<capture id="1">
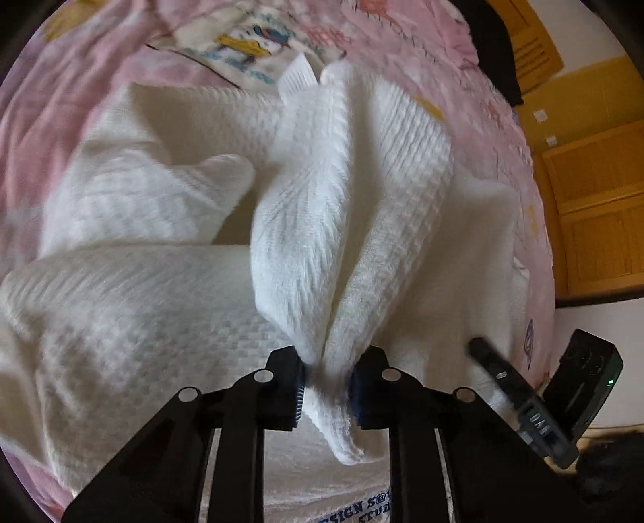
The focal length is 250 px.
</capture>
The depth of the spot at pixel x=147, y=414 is 82 mm.
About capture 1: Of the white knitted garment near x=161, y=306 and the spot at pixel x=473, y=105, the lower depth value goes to the white knitted garment near x=161, y=306.
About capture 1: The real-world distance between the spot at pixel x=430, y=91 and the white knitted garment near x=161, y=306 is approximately 445 mm.
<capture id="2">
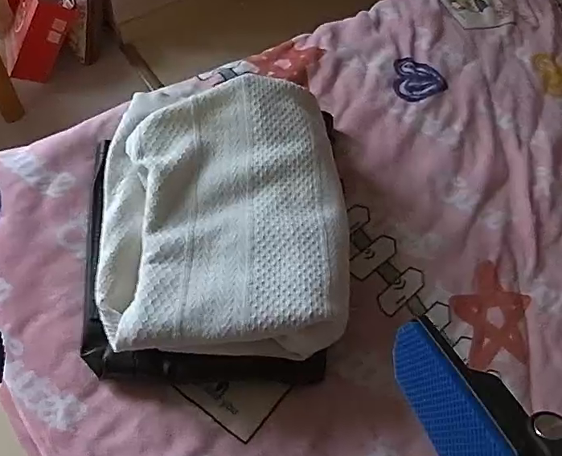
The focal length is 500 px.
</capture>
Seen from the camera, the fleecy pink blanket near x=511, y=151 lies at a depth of 810 mm.
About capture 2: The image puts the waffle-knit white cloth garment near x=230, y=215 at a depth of 564 mm.
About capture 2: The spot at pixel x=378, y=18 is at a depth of 942 mm.
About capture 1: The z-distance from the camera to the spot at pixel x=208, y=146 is 124 mm.
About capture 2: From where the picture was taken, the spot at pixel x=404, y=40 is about 906 mm away.
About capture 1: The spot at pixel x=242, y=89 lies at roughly 135 mm from the camera.
